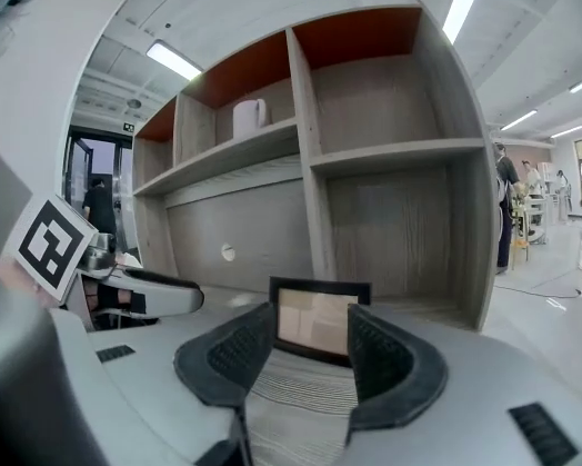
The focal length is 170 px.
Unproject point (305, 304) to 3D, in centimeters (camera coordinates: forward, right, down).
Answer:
(22.8, 2.0, 10.1)

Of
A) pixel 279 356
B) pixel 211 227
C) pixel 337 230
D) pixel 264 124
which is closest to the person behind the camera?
pixel 279 356

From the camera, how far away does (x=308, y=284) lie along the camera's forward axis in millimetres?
229

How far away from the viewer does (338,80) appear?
280mm

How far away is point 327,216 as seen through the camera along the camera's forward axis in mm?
292

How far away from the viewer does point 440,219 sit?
9.95 inches

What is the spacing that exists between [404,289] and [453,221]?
0.171 meters

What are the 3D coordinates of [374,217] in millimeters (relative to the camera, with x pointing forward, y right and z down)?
(308, 168, -30)

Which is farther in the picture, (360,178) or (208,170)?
(208,170)

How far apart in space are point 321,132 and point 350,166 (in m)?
0.147

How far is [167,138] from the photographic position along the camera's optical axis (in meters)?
0.511

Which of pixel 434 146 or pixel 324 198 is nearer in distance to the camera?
pixel 434 146

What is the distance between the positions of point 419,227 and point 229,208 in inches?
18.13

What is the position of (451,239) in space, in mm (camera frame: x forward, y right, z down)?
(242, 309, 18)

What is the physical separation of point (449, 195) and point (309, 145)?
0.924 feet

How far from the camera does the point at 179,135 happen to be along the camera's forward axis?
0.327m

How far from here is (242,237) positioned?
44.7 cm

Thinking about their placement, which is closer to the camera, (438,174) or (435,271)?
(438,174)

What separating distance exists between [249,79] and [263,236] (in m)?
0.398

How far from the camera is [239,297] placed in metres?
0.433

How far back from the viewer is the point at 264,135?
0.236m

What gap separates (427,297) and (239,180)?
512mm

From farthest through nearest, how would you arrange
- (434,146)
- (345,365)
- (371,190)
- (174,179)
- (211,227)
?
(211,227) → (174,179) → (371,190) → (345,365) → (434,146)
